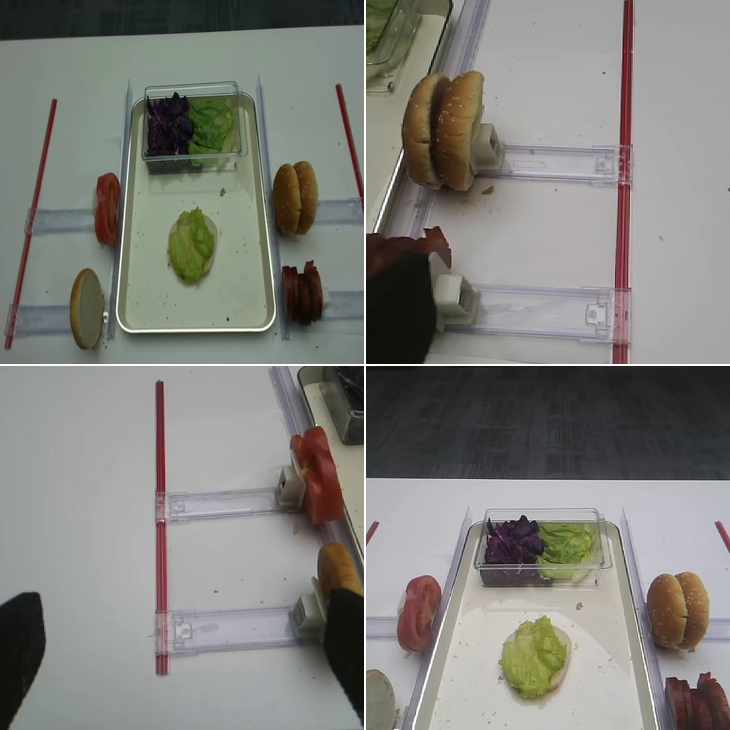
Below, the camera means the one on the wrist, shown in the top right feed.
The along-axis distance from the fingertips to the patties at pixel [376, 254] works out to 149 mm.
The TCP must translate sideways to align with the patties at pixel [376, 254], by 135 mm to the left.
